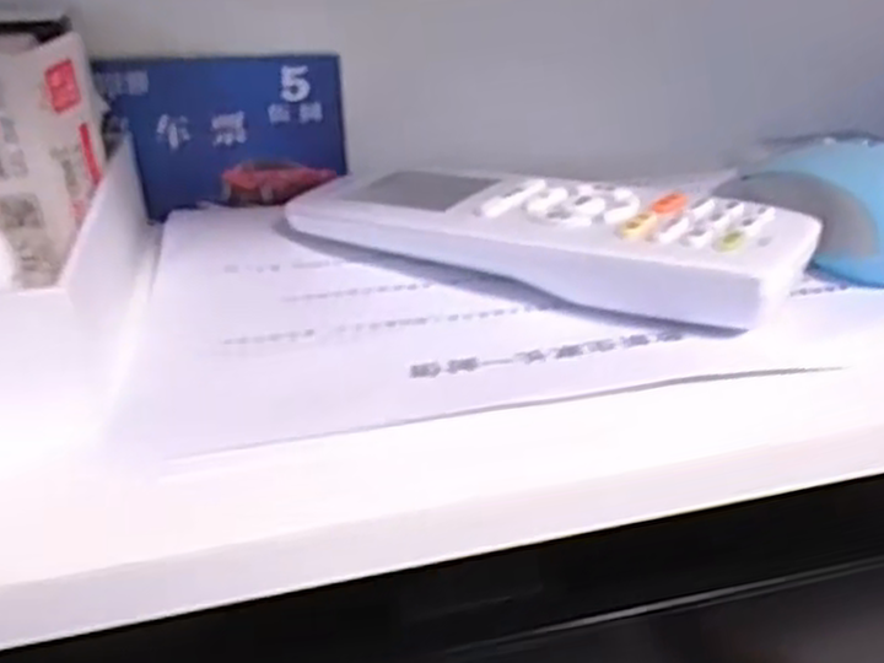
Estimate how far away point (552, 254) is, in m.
0.265
